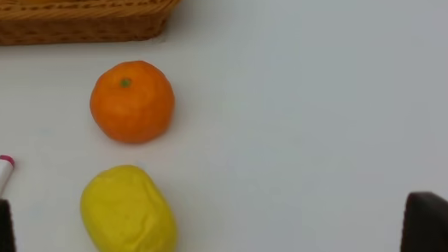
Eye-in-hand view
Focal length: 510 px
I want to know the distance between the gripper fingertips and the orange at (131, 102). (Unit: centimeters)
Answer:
30.1 cm
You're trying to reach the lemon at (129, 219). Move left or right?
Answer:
left
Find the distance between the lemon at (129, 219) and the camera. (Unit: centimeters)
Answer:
34.6 cm
